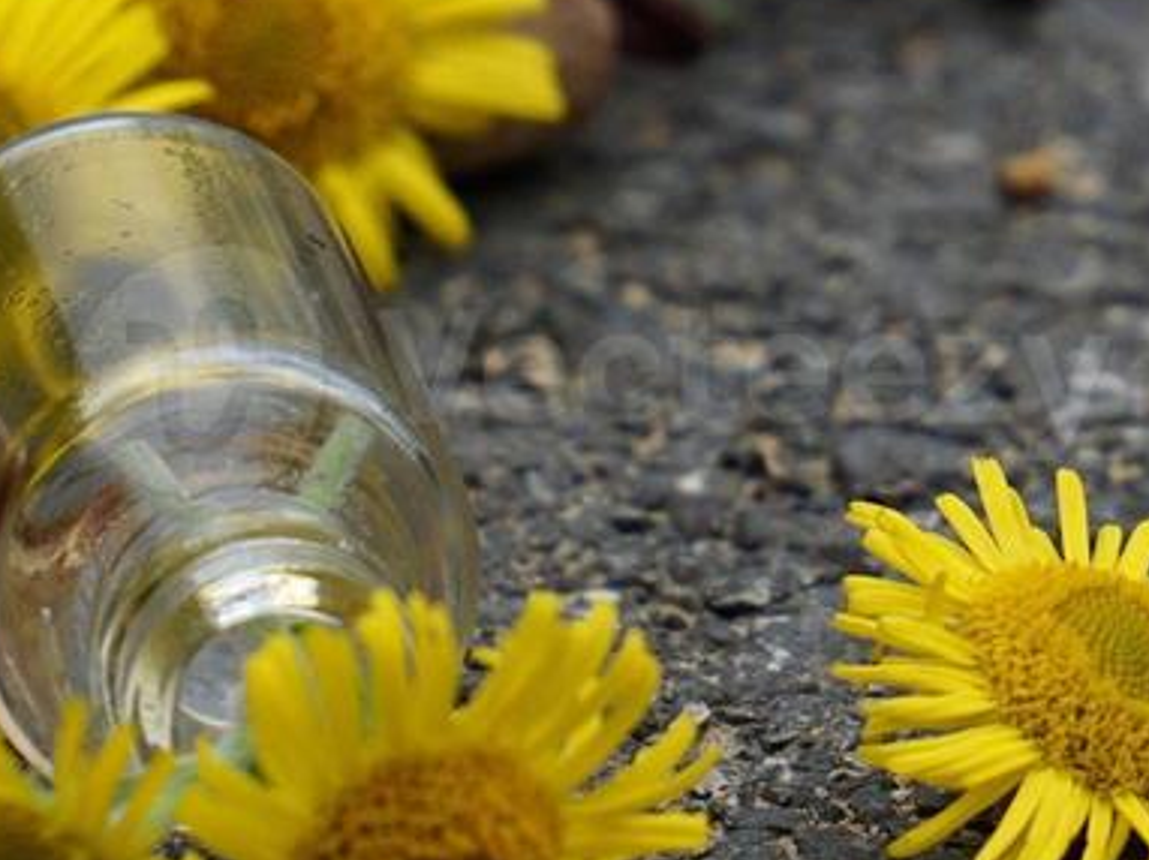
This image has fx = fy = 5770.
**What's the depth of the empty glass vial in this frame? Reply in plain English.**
I'd say 209mm.

